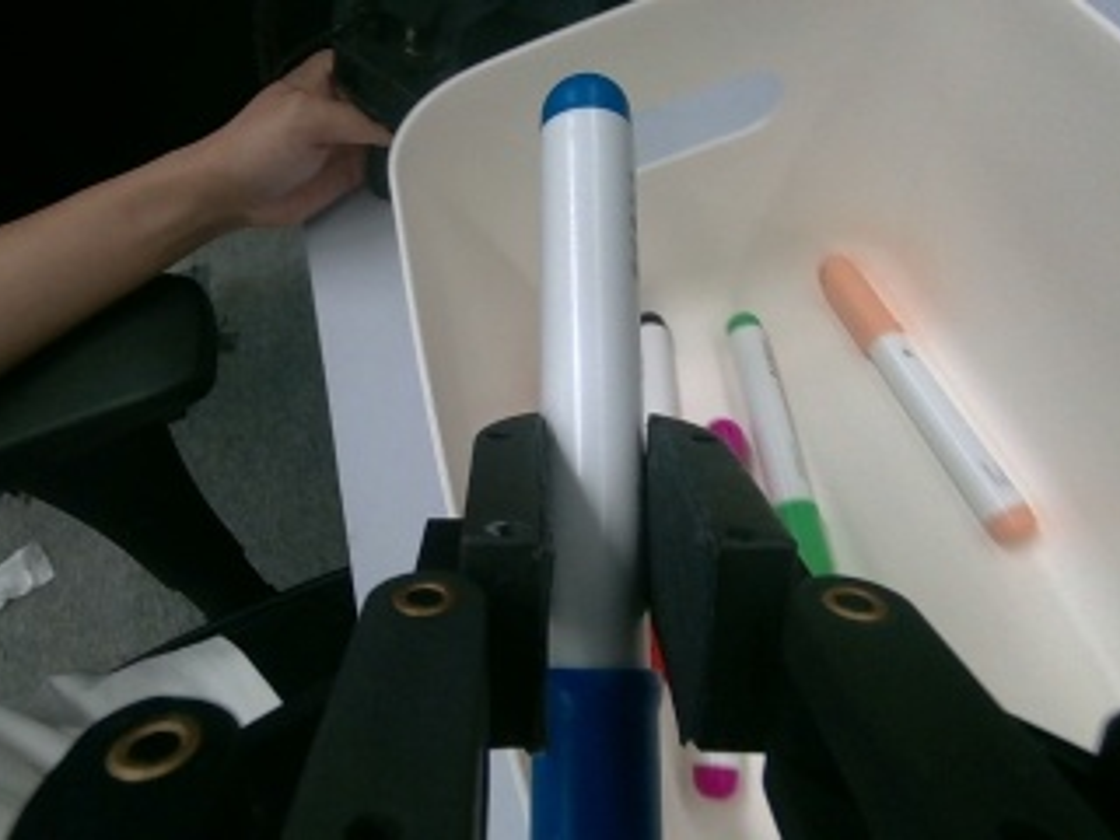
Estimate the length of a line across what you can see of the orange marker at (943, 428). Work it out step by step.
Real span: about 12.9 cm
Opposite edges: (826, 264), (1022, 538)
Apparent span = sqrt((1022 - 826)^2 + (538 - 264)^2) = 337 px
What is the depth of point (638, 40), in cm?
23.7
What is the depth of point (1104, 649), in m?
0.24
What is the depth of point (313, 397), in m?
1.27
